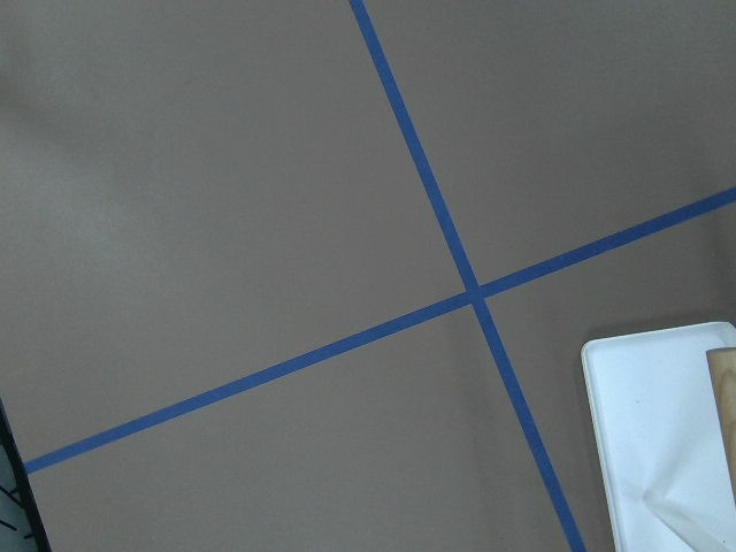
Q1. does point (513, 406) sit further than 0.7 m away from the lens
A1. No

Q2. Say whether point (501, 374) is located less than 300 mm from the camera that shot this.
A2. No

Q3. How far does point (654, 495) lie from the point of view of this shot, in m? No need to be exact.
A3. Roughly 0.38 m

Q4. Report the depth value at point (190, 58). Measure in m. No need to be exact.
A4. Roughly 0.44 m

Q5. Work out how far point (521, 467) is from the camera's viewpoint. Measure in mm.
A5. Roughly 394 mm

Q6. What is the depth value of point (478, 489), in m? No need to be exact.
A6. Roughly 0.40 m

